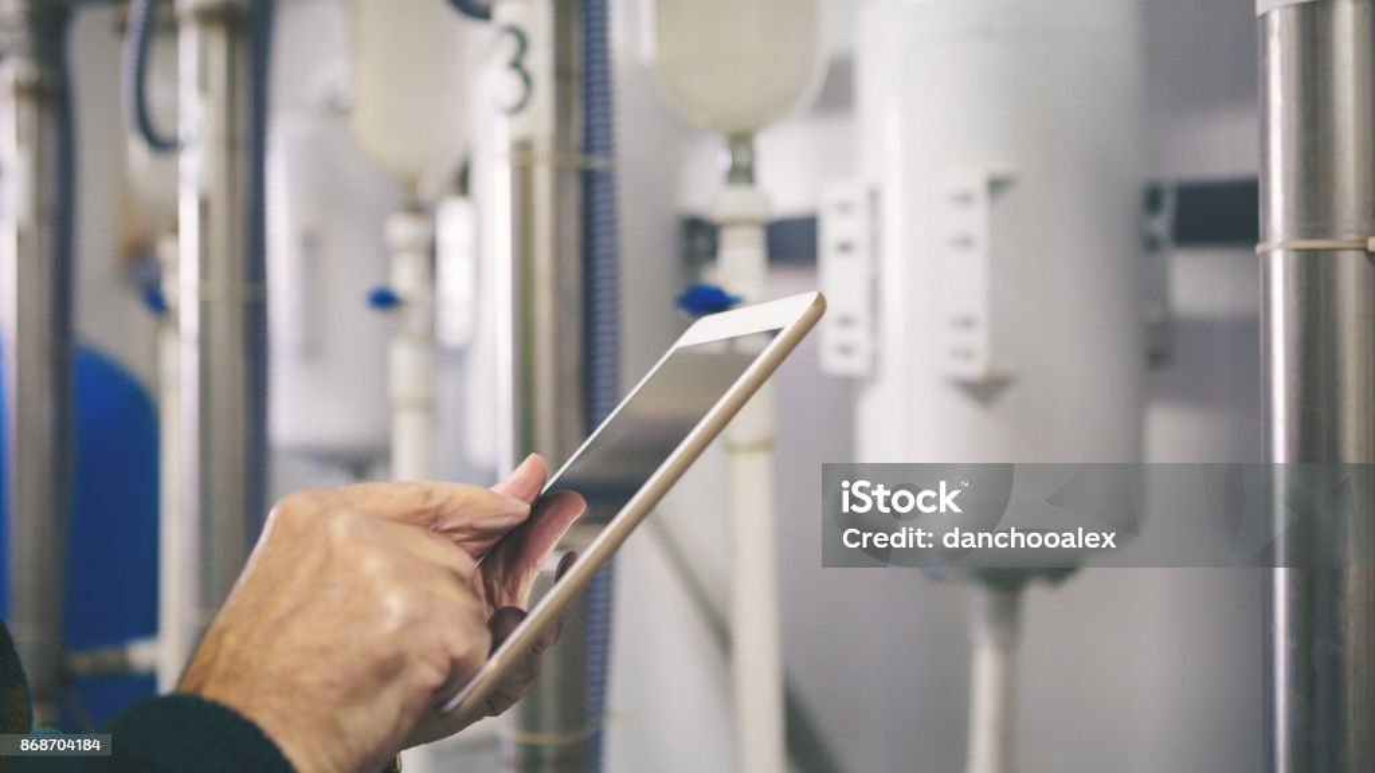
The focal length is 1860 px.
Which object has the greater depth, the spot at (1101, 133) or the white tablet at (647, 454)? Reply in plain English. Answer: The spot at (1101, 133), it's more distant.
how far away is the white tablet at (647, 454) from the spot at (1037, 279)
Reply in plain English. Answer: roughly 0.394 metres
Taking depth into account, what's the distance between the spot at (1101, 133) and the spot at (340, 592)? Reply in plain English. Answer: Estimated: 0.580 metres.
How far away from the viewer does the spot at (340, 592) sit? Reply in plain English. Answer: Depth: 0.693 metres.
